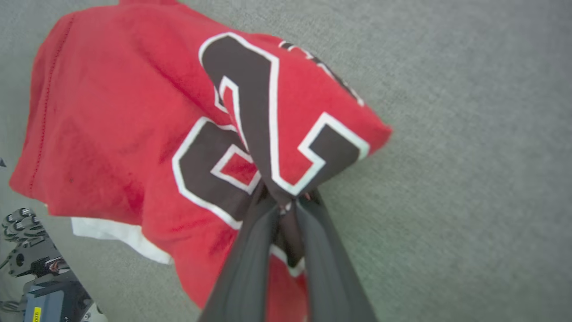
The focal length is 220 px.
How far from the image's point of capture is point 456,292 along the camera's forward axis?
108 mm

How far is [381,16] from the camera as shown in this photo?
142 mm

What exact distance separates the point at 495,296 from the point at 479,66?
0.130 m

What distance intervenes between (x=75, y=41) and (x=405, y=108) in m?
0.206

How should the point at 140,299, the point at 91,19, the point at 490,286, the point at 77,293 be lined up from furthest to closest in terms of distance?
1. the point at 77,293
2. the point at 140,299
3. the point at 91,19
4. the point at 490,286

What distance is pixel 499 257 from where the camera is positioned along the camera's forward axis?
0.353 feet

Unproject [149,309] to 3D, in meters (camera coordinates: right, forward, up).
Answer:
(-0.093, 0.147, -0.106)

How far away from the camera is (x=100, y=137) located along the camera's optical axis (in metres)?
0.108

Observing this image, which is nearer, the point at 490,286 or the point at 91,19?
the point at 490,286

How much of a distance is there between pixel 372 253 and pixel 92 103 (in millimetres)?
169

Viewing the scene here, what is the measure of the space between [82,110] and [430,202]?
193 millimetres

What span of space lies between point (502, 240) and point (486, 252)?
1.1cm

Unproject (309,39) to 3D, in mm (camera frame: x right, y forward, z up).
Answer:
(17, 145, 80)

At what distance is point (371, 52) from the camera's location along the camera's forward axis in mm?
137

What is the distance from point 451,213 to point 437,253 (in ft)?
0.074

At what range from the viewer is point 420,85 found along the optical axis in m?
0.129

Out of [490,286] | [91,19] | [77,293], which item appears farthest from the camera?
[77,293]

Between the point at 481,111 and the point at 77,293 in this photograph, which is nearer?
the point at 481,111

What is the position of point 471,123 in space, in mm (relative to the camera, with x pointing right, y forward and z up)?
(107, 121, 20)

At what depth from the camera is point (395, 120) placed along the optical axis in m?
0.127

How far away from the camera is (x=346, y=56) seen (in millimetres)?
139

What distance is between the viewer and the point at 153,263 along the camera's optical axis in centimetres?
14.6

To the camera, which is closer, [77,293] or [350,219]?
[350,219]
